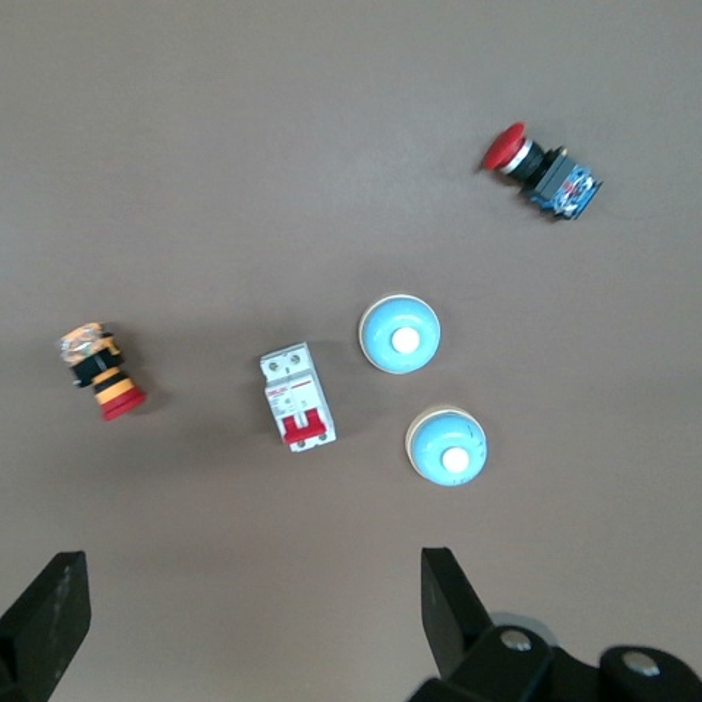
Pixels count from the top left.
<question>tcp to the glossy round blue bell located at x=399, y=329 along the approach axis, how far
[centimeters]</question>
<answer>26.5 cm or so.</answer>
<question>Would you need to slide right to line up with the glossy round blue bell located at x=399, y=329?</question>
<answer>yes</answer>
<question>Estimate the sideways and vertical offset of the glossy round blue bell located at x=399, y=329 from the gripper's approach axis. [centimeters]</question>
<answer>You'd move 9.4 cm right and 4.7 cm up.</answer>
